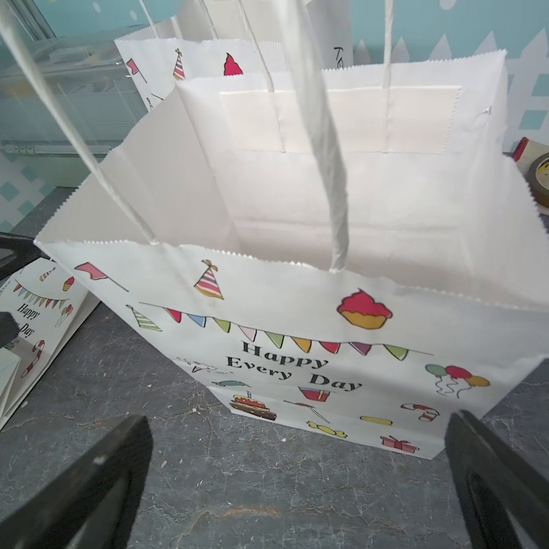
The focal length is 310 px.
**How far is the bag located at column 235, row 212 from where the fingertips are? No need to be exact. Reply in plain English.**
The distance separating the bag located at column 235, row 212 from the fingertips is 9 in.

